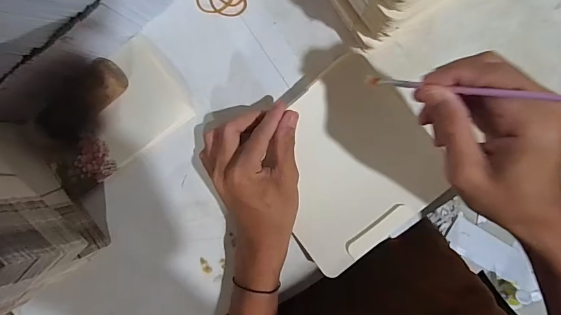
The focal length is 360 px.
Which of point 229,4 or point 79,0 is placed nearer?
point 79,0

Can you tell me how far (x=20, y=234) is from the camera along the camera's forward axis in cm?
26.9

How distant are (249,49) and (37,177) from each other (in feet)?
0.838

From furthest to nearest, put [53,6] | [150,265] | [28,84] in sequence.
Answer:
[150,265]
[28,84]
[53,6]

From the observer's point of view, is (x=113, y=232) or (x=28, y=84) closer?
(x=28, y=84)

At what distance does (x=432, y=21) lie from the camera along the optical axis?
363 millimetres

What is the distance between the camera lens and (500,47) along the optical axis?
1.186 ft

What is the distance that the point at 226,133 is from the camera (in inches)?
13.66

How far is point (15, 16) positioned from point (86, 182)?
7.18 inches

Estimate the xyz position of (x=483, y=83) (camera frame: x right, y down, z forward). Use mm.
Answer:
(123, -45, 221)

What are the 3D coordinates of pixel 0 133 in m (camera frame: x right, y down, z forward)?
(-0.278, -0.024, 0.363)

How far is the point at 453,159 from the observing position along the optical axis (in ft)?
0.796

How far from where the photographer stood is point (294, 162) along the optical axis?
356 millimetres

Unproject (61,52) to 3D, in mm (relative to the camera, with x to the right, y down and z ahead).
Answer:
(-205, -99, 341)

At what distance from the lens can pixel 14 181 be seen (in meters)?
0.324

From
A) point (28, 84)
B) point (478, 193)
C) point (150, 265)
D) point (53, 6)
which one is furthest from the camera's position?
point (150, 265)

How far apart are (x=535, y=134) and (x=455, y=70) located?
0.060 metres

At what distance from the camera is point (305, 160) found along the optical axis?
1.217ft

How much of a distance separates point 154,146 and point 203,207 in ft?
0.281

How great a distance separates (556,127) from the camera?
0.218 meters

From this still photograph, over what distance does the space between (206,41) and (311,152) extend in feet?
0.531

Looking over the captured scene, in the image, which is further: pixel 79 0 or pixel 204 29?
pixel 204 29

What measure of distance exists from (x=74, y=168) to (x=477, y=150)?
38.8cm
